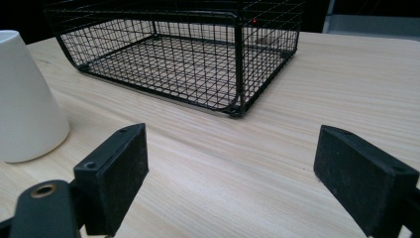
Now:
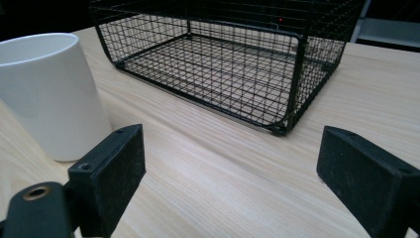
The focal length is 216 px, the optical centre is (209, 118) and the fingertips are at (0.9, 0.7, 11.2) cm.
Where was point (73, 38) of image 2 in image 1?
[13, 33]
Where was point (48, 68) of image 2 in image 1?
out of view
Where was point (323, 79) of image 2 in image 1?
[280, 65]
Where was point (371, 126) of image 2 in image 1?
[324, 102]
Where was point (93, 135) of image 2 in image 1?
[49, 135]
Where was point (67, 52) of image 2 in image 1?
[3, 45]
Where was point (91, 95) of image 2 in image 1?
[44, 96]
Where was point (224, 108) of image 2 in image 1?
[183, 98]
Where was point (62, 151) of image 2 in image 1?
[16, 153]
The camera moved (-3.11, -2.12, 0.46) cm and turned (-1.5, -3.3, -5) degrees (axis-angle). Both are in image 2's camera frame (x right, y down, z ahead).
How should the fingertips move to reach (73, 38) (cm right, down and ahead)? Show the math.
In image 1: (13, 33)
Lens distortion: small
Without the rotation = (13, 33) rotated by (1.5, 3.3, 5) degrees = (40, 15)
Parallax in x = 40 - 73 = -33 px
Pixels from centre = 40 - 209 = -169 px
Depth = (focal length * move right - pixels from centre * move ahead) / parallax = (216 * (-3.11) - (-169) * 0.46) / (-33) = (-671.76 - (-77.74)) / (-33) = -594.02 / (-33) = 18.0 cm
Right of the camera = (x - centre x) * depth / focal length = (73 - 209) * 18.0 / 216 = -11.3 cm
Down from the camera = (y - centre y) * depth / focal length = (38 - 118) * 18.0 / 216 = -6.7 cm
From the fingertips = (right, down, depth) - fingertips = (-11.3, -6.7, 18.0) - (0.9, 0.7, 11.2) = (-12.2, -7.4, 6.8) cm
Is that point where the fingertips would close? no
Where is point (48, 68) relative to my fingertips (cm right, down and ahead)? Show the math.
In image 1: out of view, so can't triangulate
Depth by eye ~ 15.4 cm
Right of the camera ~ -11.6 cm
Down from the camera ~ -3.7 cm
From the fingertips = (right, down, depth) - fingertips = (-11.6, -3.7, 15.4) - (0.9, 0.7, 11.2) = (-12.5, -4.4, 4.2) cm
Is that point where the fingertips would close? no
